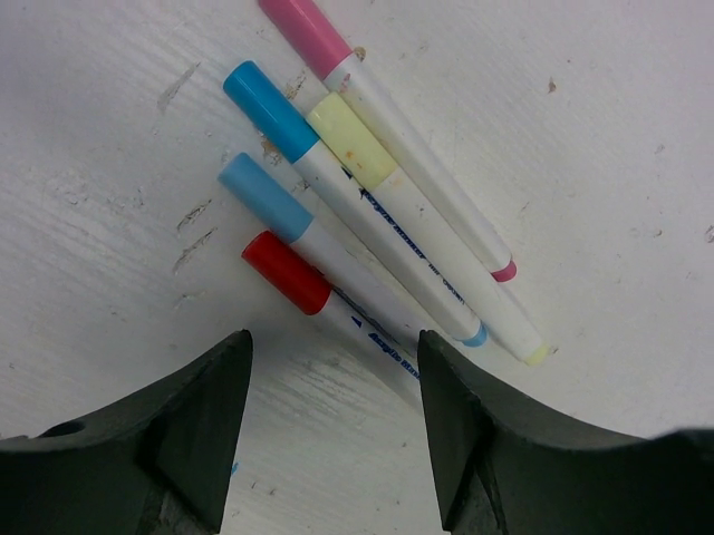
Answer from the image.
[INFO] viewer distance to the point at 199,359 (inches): 4.6
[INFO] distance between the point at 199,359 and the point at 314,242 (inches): 1.9
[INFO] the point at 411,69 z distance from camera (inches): 5.6
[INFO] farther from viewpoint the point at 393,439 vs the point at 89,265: point at 393,439
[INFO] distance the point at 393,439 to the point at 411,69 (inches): 5.4
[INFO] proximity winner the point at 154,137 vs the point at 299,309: point at 154,137
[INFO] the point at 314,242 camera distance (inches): 5.5
